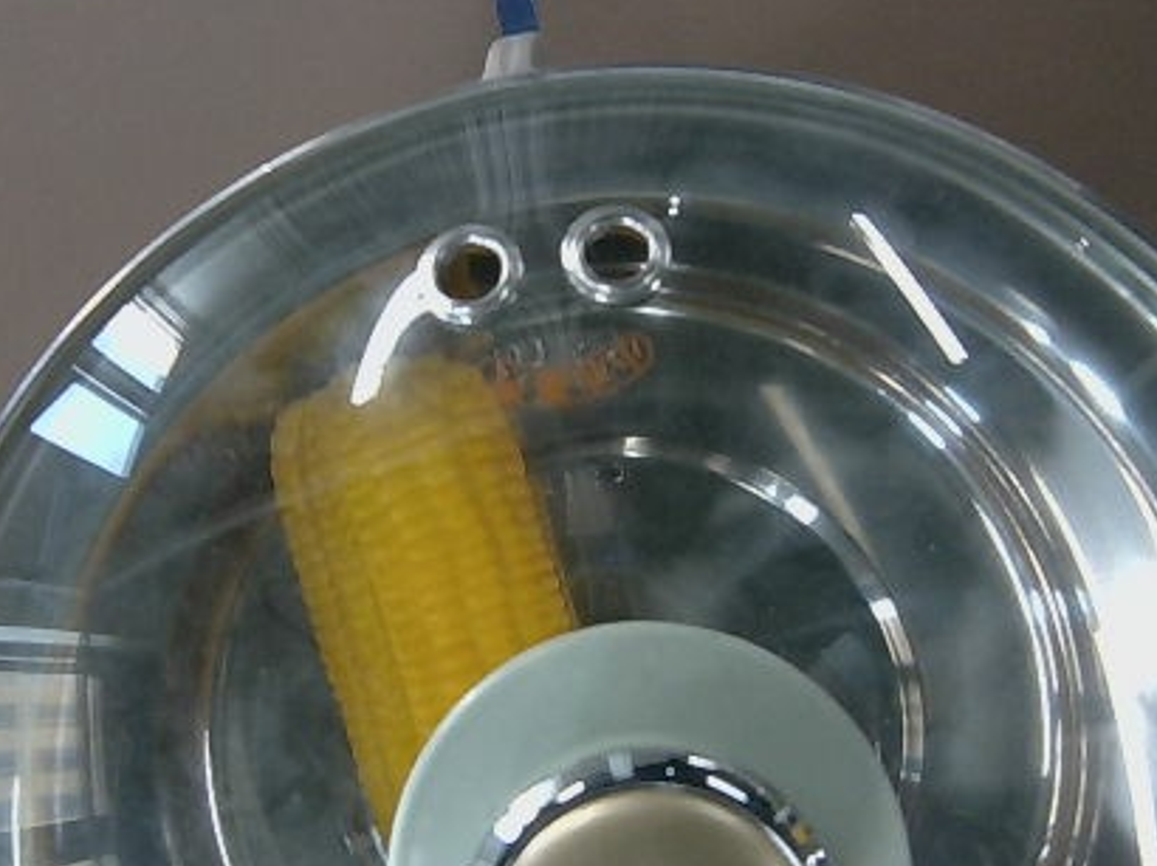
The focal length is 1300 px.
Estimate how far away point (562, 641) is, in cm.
17.7
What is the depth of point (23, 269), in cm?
34.8
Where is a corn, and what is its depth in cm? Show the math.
Position in the image: (410, 514)
Opposite edges: (313, 622), (553, 547)
Span in pixels = √((553 − 313)² + (622 − 547)²) = 251 px
Real span ≈ 4.9 cm
Depth = focal length × real span / span in pixels = 1300 × 4.9 / 251 = 25.4 cm
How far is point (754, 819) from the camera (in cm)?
14.7
